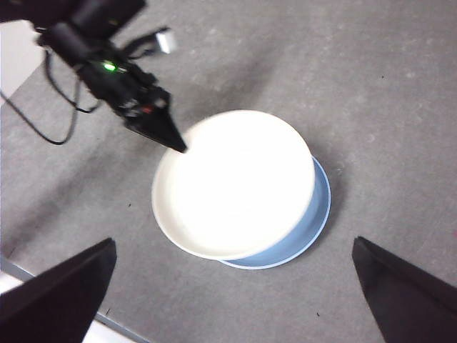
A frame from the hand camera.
Q1. Before I do anything, I need to know how wide the white plate at (235, 183) is. [inches]
A1. approx. 8.9 inches

Q2. What's the range from the camera to the blue plate at (303, 239) in inches?
A2. approx. 15.8 inches

